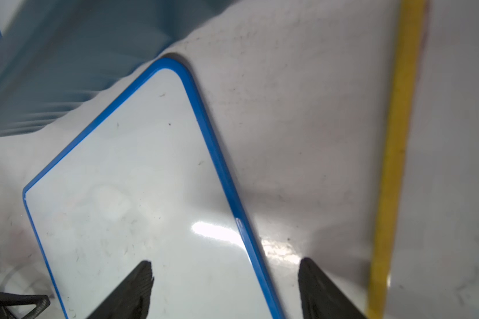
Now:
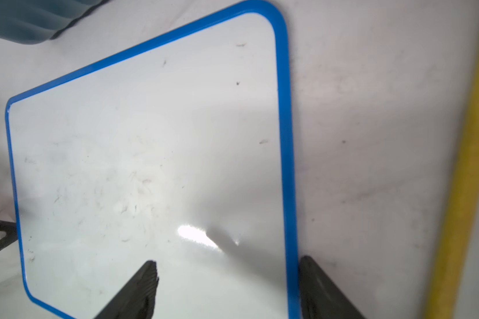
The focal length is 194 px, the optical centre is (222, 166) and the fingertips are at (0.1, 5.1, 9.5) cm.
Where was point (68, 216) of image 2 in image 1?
[89, 270]
